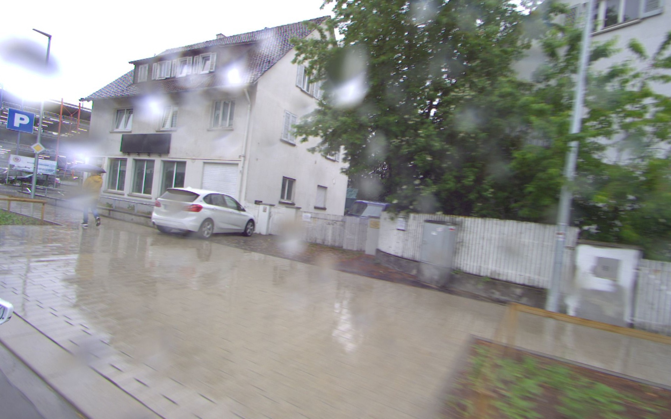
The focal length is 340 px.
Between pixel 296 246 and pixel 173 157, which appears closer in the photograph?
pixel 296 246

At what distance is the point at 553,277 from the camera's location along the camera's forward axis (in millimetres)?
6381

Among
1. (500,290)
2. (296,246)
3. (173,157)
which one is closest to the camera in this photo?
(500,290)

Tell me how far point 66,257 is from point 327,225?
8366 millimetres

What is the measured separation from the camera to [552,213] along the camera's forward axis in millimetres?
6831

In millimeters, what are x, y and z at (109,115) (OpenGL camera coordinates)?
(-14234, 6272, -21595)

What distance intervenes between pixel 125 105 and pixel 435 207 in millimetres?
20286

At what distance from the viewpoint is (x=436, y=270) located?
25.6ft

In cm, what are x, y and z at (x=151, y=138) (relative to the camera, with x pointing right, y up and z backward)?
(-1026, 426, -1902)

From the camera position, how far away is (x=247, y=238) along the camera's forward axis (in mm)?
13067

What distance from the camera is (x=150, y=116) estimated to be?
1942 centimetres

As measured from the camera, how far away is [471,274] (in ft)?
24.8

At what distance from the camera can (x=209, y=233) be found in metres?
11.4

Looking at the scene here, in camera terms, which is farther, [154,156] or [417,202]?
[154,156]

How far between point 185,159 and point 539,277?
646 inches

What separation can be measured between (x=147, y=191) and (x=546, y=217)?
21.6 meters

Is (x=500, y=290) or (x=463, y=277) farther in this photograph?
(x=463, y=277)

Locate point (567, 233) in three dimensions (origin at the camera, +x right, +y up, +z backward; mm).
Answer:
(4123, -258, -6162)

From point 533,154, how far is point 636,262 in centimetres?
245

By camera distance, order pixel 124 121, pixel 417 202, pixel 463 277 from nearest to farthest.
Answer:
pixel 463 277, pixel 417 202, pixel 124 121

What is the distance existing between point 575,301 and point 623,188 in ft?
6.79

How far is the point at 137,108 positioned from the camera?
2013 cm

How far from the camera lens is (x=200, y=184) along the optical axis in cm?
1709
